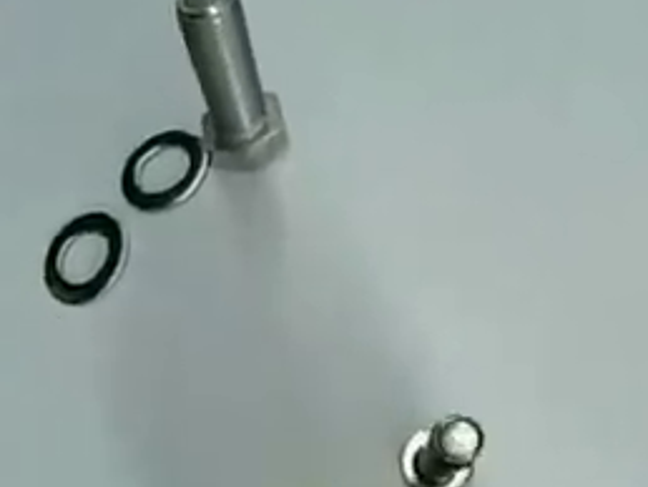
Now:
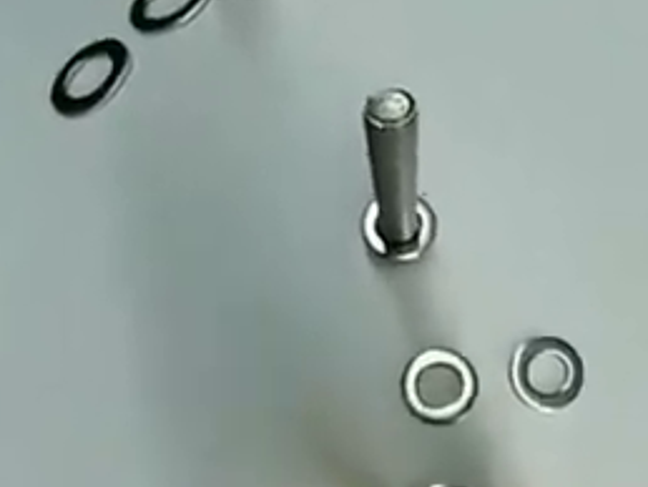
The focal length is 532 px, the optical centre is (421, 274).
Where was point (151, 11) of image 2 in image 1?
[145, 183]
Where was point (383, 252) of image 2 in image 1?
[414, 483]
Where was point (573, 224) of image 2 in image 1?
[594, 437]
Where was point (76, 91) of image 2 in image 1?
[71, 274]
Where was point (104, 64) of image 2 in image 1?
[98, 244]
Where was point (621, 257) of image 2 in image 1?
[638, 463]
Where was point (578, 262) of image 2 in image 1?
[599, 474]
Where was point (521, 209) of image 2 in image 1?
[544, 428]
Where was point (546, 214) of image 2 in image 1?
[568, 430]
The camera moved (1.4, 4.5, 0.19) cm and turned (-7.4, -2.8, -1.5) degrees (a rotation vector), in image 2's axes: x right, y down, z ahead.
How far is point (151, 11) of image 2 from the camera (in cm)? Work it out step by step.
In image 1: (145, 183)
Lens distortion: too large to triangulate
Estimated depth ≈ 17.3 cm
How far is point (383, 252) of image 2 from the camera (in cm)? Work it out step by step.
In image 1: (414, 483)
Lens distortion: too large to triangulate
Estimated depth ≈ 14.2 cm
